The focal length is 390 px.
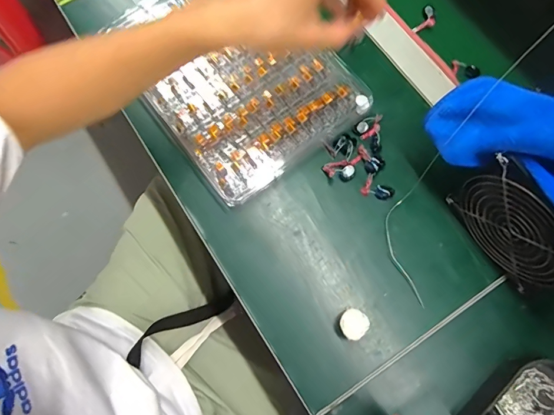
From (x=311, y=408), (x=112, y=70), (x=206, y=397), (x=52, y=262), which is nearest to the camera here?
(x=112, y=70)

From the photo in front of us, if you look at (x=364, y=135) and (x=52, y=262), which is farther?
(x=52, y=262)

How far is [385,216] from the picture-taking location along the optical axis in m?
0.42

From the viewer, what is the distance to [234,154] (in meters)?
0.42

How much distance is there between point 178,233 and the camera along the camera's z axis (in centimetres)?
64.7

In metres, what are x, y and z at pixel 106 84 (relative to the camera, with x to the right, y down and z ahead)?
(-0.145, -0.105, 0.336)

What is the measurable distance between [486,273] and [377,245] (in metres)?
0.11

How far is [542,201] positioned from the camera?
300 mm

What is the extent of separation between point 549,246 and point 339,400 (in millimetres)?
226

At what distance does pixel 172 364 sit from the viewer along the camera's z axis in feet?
1.75

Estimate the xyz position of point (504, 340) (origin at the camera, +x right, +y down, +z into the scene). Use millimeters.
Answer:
(222, 130, 385)

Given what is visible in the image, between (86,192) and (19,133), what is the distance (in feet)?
3.19

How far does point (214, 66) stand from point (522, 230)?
34.8cm

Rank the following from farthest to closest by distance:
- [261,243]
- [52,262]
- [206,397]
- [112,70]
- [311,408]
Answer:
[52,262], [206,397], [261,243], [311,408], [112,70]

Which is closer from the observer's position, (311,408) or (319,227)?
(311,408)

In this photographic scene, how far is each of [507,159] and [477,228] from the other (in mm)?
106

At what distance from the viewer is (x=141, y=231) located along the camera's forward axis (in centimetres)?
64.5

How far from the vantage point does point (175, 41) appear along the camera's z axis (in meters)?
0.32

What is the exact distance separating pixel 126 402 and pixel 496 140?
1.540 feet

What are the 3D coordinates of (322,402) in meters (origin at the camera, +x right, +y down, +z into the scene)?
(0.043, 0.182, 0.367)

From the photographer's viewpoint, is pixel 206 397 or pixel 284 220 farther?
pixel 206 397

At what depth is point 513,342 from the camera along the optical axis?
0.39 meters

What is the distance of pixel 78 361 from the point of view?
1.276 feet
